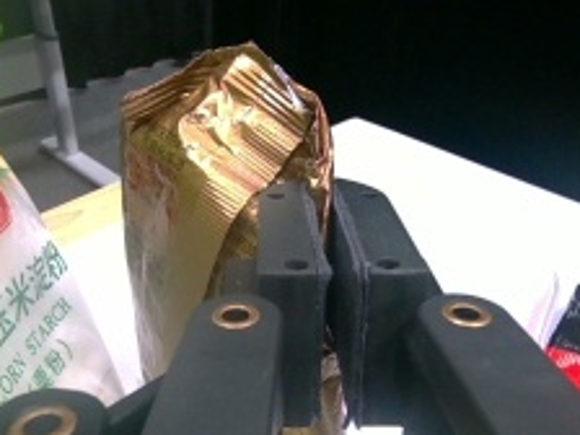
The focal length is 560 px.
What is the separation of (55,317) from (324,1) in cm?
125.5

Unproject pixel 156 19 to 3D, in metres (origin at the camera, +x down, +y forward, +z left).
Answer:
(-0.840, 2.422, 0.568)

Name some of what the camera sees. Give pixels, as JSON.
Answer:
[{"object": "crumpled gold foil packet", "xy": [216, 148]}]

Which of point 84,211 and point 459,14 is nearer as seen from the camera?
point 84,211

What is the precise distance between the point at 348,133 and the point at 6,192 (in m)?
0.393

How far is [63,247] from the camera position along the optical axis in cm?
37.8

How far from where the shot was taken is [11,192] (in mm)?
159

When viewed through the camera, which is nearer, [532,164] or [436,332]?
[436,332]

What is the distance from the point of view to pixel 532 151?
2.928 ft

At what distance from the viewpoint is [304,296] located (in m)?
0.084

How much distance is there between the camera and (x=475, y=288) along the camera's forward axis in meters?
0.341

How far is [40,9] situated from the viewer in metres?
1.515

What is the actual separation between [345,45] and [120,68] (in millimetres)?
1415

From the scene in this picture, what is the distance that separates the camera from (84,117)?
2.086 metres

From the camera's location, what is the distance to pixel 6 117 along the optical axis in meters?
2.075

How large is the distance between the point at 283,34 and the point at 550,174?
723 mm

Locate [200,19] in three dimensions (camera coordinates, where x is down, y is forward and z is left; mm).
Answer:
(-898, 2597, 407)

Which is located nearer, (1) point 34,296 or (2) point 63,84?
(1) point 34,296
